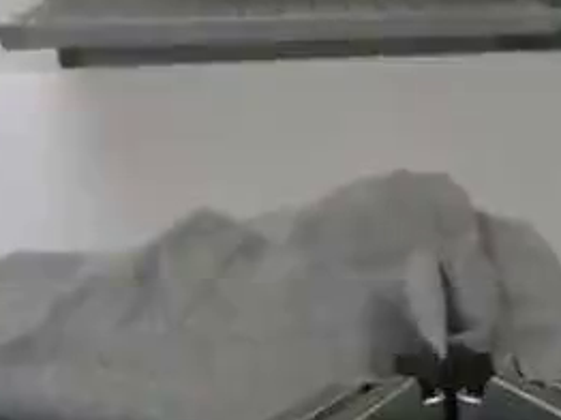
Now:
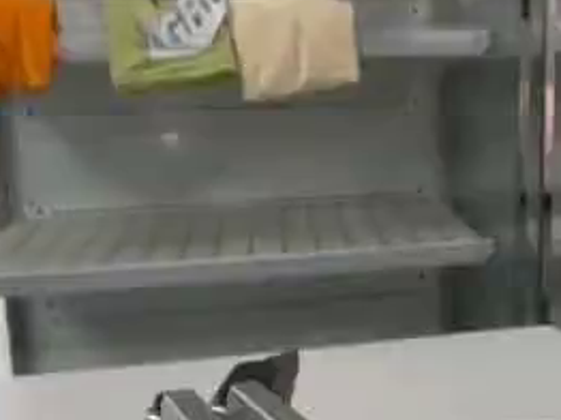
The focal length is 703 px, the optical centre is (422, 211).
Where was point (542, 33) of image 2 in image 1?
out of view
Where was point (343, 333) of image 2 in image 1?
hidden
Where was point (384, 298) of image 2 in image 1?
hidden
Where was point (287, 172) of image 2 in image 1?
out of view
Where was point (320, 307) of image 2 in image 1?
hidden
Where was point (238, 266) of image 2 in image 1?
[304, 23]
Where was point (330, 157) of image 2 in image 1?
out of view
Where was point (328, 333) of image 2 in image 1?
hidden
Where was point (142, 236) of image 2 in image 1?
out of view
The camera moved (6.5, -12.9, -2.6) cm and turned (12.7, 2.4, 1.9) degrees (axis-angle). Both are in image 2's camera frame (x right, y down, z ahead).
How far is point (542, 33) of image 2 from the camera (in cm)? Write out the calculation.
Same point in image 1: out of view, so can't triangulate
Estimated depth ≈ 108.3 cm
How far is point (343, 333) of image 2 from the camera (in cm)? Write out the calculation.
Same point in image 1: hidden, so can't triangulate
Estimated depth ≈ 158.7 cm
